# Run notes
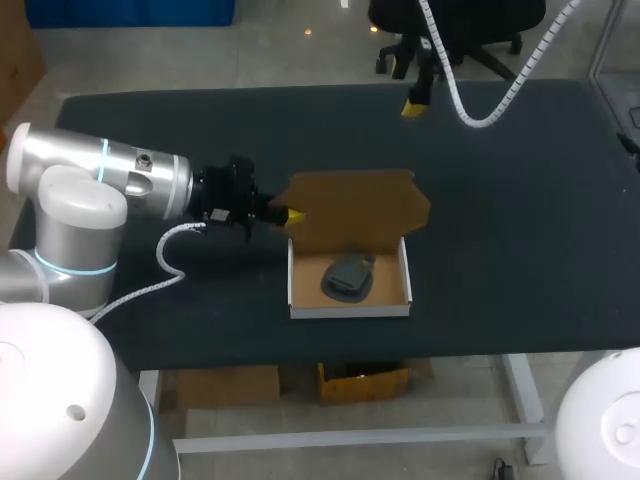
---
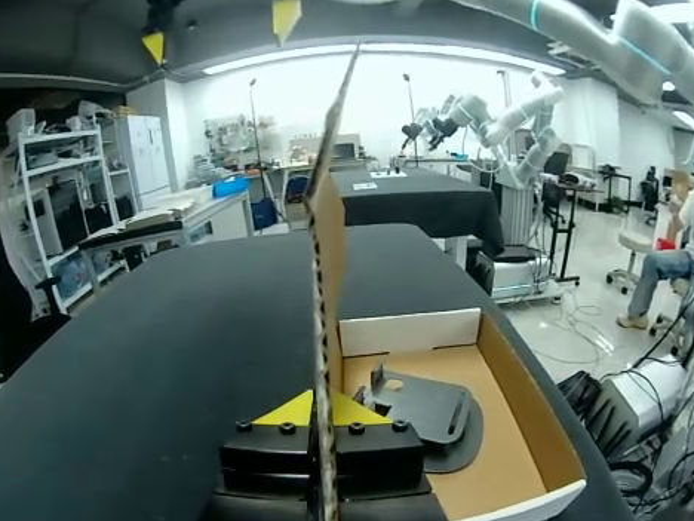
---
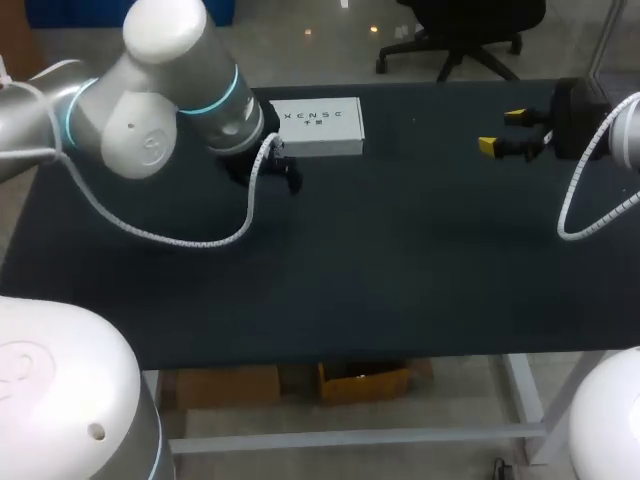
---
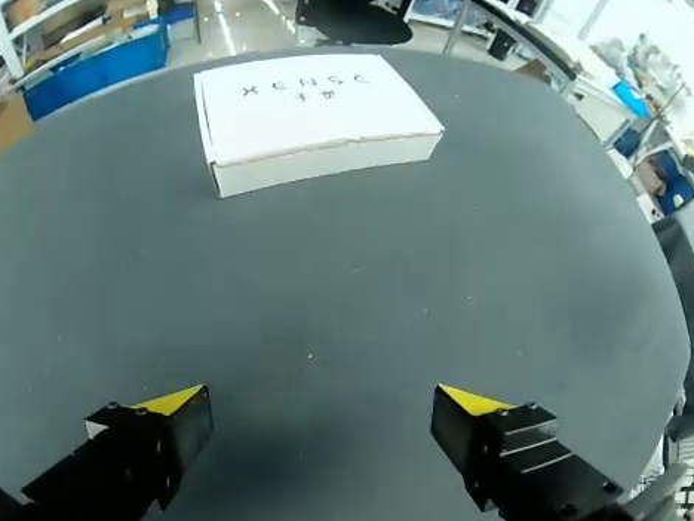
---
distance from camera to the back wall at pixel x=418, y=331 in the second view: 29 cm
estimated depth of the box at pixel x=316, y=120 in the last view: 24 cm
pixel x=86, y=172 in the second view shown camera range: 240 cm
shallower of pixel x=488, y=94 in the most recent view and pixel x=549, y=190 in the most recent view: pixel x=549, y=190 in the most recent view
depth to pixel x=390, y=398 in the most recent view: 19 cm
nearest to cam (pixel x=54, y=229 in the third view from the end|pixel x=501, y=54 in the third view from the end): pixel x=54, y=229 in the third view from the end
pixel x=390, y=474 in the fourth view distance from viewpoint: 17 cm
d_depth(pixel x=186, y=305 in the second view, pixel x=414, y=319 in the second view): 15 cm
